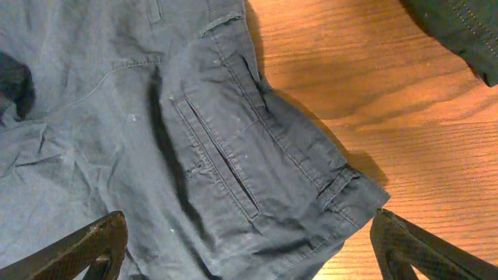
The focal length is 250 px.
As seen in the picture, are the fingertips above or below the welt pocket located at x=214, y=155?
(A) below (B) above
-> A
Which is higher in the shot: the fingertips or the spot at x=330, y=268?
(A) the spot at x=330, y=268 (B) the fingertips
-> B
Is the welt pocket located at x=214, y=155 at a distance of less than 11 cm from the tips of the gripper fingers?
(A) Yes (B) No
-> A
